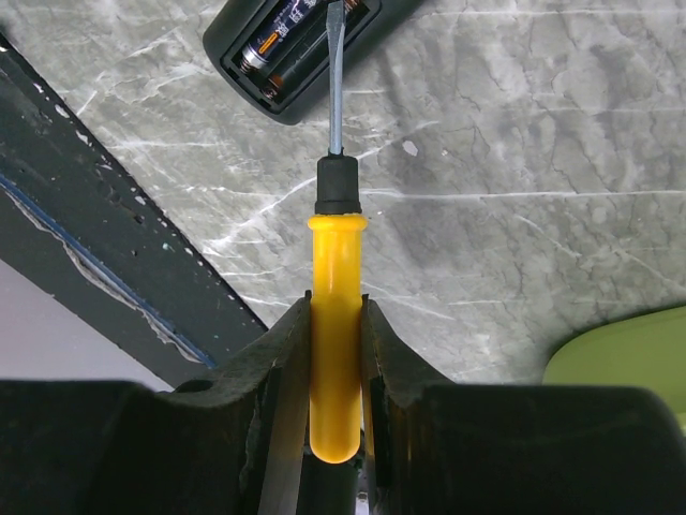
Checking the batteries at pixel x=268, y=41 against the bench at pixel x=515, y=161, the one with less depth is the batteries.
Checking the point at x=282, y=298 against the screwdriver at pixel x=336, y=263, the one with less depth is the screwdriver at pixel x=336, y=263.
Checking the point at x=442, y=483 against the point at x=45, y=43, the one with less depth is the point at x=442, y=483.
Checking the remote control at pixel x=241, y=32 against the point at x=49, y=209, the one with less depth is the remote control at pixel x=241, y=32.
Checking the point at x=610, y=310 against the point at x=493, y=21, the one with less depth is the point at x=493, y=21.
The estimated depth of the point at x=66, y=330 from the camera is thirty centimetres.
The actual distance between the remote control at pixel x=241, y=32 and the screwdriver at pixel x=336, y=263 is close to nine centimetres.
From the bench at pixel x=515, y=161 to the batteries at pixel x=268, y=41 it is eleven centimetres.
